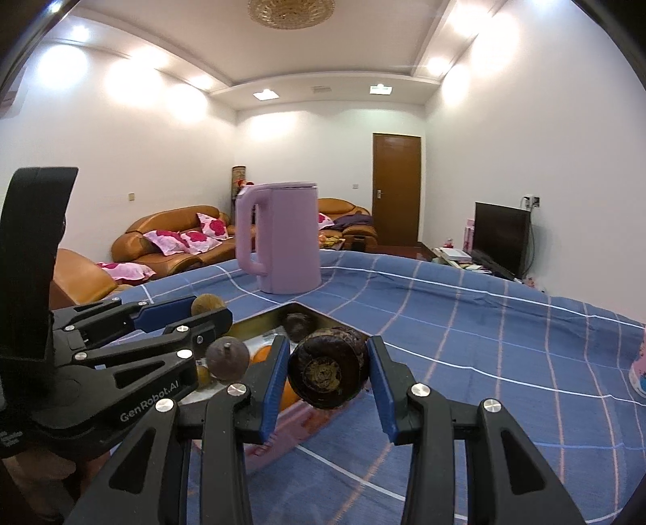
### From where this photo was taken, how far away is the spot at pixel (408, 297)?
43cm

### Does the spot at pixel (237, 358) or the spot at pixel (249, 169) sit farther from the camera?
The spot at pixel (249, 169)

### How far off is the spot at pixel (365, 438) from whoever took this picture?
18cm

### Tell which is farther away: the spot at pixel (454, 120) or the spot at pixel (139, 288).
The spot at pixel (454, 120)

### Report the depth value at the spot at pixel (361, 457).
16cm

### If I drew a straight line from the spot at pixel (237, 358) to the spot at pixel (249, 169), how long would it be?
473cm

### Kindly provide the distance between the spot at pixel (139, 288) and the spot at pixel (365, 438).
48cm

